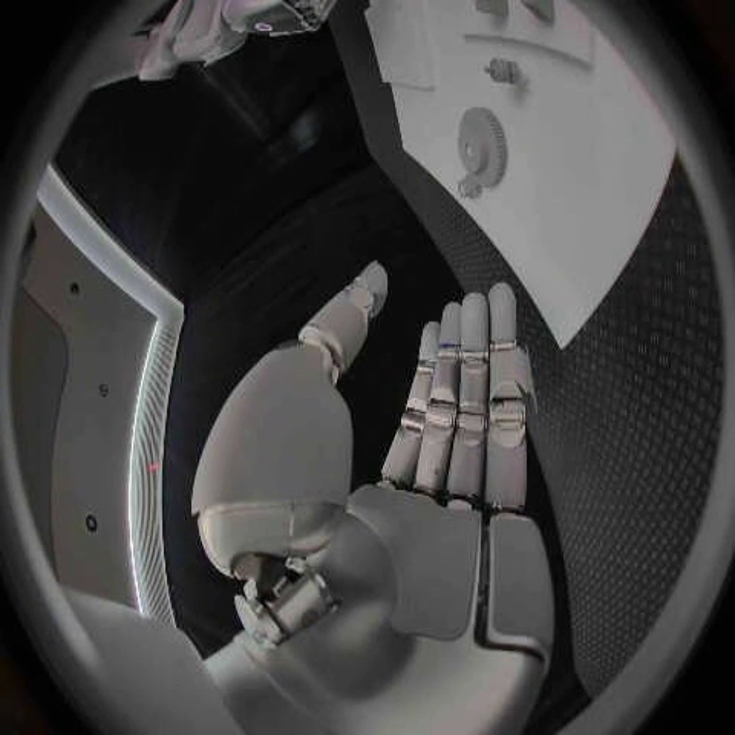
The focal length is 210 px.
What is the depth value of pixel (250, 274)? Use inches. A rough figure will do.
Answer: About 52 inches
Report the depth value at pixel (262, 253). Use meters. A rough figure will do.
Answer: About 1.36 meters
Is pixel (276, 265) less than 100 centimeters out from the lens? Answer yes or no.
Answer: No
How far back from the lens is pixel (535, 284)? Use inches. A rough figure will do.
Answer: About 6 inches
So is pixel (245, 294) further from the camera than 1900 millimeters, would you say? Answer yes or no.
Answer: No
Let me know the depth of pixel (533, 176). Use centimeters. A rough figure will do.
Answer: About 10 centimeters
